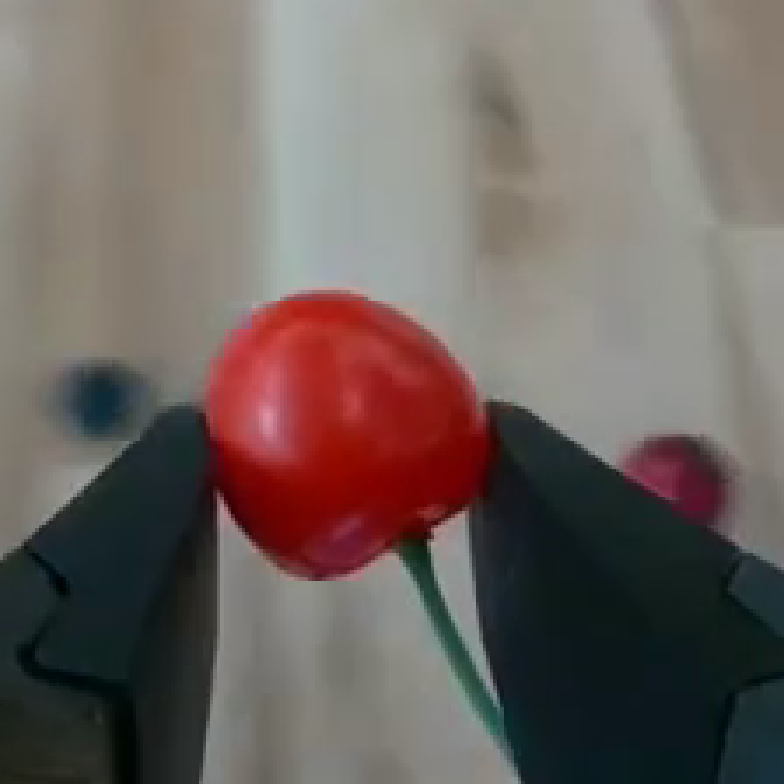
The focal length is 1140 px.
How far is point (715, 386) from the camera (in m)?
0.22
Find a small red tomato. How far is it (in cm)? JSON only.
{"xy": [341, 397], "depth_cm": 9.5}
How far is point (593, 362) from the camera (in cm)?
22.3
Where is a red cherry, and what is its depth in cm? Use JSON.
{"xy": [677, 467], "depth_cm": 19.4}
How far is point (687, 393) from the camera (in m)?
0.22
